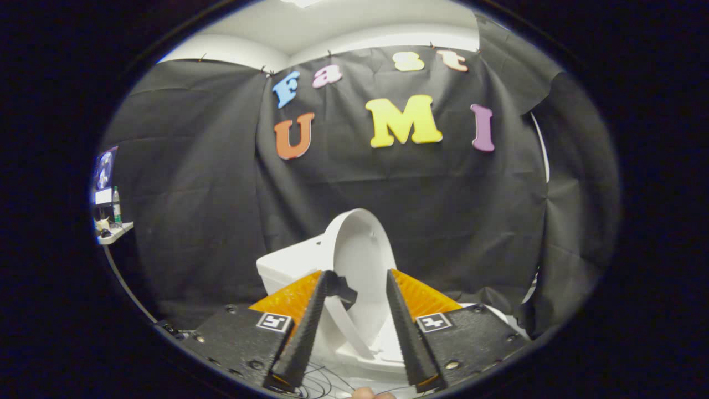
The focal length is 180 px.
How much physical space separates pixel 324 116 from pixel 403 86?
1.720ft

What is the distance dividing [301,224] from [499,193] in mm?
1243

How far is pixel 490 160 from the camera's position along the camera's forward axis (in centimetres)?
74.1

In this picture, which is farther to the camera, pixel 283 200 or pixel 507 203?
pixel 283 200

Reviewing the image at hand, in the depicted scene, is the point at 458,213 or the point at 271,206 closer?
the point at 458,213

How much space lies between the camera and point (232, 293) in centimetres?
80.5

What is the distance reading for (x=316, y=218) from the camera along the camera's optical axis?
112.1 centimetres

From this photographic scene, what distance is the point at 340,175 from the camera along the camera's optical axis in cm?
101.4

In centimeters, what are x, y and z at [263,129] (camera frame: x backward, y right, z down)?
(-103.5, -67.9, -58.8)

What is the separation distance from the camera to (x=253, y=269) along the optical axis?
1.003m

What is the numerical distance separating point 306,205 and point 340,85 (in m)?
0.931

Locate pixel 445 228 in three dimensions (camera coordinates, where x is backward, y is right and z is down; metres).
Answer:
(-0.931, 0.493, 0.170)

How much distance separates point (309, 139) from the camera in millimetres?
1002

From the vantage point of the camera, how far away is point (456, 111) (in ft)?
2.420

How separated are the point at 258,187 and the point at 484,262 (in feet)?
5.287

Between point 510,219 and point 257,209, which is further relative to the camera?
point 257,209

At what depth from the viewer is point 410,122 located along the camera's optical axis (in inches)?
32.72

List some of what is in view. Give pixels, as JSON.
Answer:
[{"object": "toilet lid", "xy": [360, 244]}]
